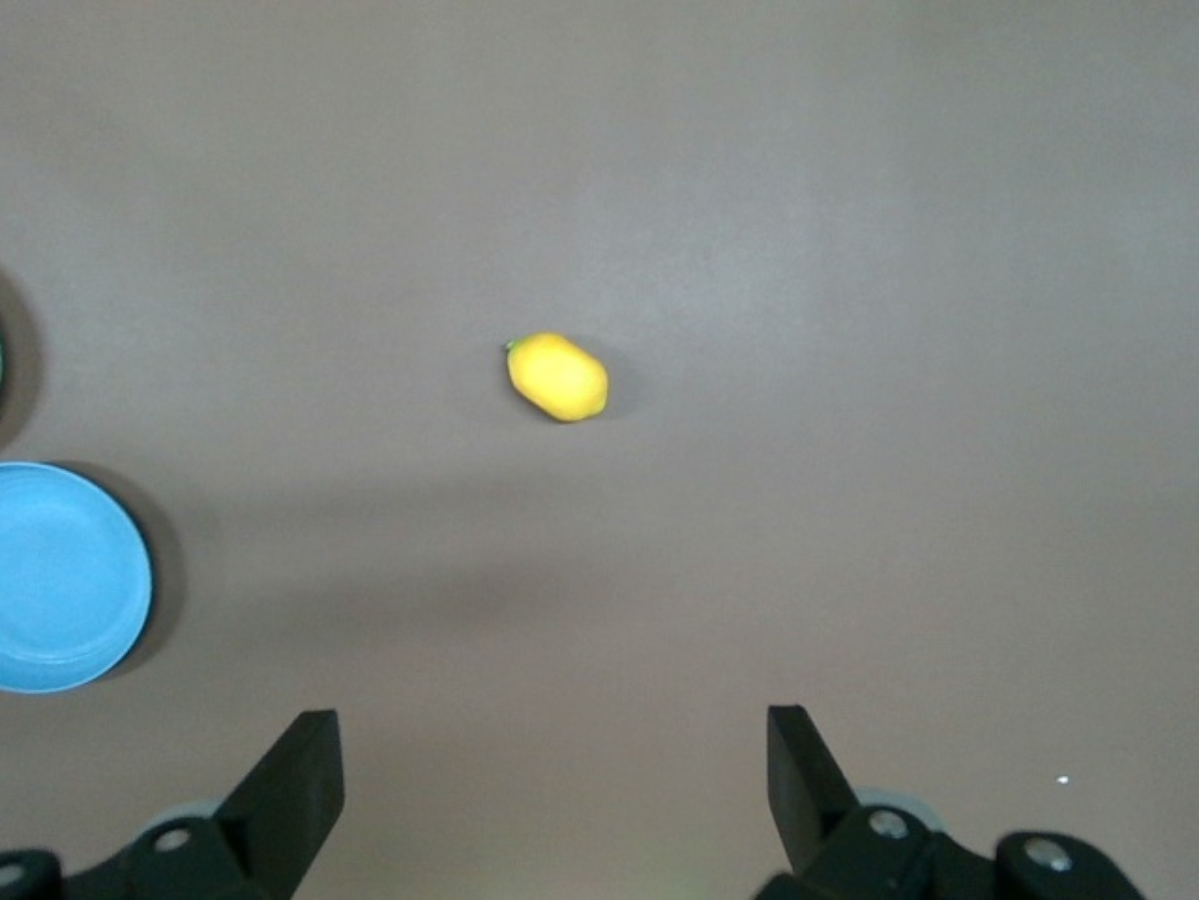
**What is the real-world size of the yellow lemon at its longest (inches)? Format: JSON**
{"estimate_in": 3.6}

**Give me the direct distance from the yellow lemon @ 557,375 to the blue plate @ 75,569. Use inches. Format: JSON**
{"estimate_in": 17.7}

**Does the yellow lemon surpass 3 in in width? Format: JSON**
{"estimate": false}

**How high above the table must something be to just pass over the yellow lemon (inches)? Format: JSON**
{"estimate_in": 2.4}

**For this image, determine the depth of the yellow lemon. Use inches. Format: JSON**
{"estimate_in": 22.0}

